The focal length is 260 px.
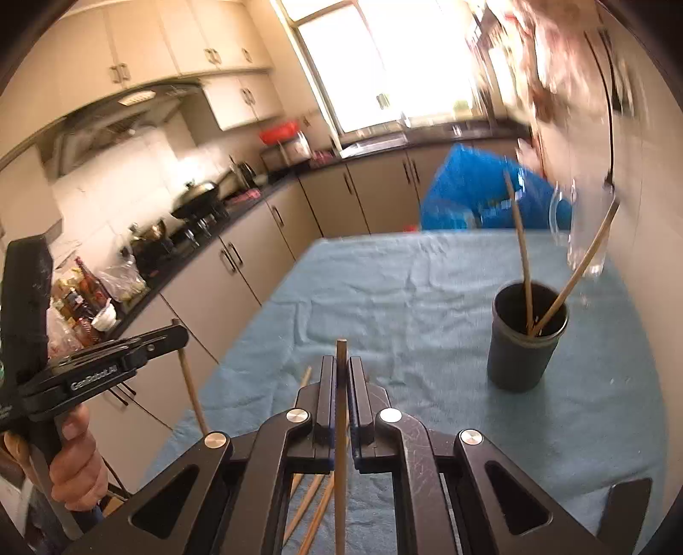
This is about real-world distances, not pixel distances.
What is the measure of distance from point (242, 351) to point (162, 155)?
1.58 meters

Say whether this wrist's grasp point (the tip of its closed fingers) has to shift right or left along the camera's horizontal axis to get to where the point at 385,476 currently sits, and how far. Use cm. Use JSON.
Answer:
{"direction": "right", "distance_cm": 4.9}

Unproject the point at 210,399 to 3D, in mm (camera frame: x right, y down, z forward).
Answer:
(-210, 172, 376)

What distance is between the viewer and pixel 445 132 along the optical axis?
1.20 m

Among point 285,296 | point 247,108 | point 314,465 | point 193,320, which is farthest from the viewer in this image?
point 247,108

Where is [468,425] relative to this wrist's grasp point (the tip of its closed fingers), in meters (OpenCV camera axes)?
(0.141, 0.103, 0.101)

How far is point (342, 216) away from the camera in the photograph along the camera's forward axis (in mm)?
1698

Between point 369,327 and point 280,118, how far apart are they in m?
2.19

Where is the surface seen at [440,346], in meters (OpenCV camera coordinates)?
(0.138, 0.066, 0.325)

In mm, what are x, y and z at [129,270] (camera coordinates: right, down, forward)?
(-826, -102, 803)

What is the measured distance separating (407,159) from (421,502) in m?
1.51

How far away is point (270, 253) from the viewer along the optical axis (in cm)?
142.2

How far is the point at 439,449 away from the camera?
6.1cm

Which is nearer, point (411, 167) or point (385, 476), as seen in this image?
point (385, 476)

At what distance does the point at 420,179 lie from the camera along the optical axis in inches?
51.87

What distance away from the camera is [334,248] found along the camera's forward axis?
64.0cm

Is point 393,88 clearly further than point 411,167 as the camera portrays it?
Yes

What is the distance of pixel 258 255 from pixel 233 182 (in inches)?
34.33

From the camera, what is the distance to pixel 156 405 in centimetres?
80.8

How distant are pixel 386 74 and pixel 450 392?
82.97 inches

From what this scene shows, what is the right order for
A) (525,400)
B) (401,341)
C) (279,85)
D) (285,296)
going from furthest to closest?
(279,85), (285,296), (401,341), (525,400)

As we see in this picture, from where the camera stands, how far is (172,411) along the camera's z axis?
0.87 m

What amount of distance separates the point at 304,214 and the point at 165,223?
922 millimetres

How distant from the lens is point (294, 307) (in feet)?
1.64

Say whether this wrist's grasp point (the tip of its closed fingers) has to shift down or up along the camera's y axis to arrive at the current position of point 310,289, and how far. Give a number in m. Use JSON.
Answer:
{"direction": "up", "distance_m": 0.049}

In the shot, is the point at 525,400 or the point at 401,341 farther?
the point at 401,341

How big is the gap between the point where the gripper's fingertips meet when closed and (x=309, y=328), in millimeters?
315
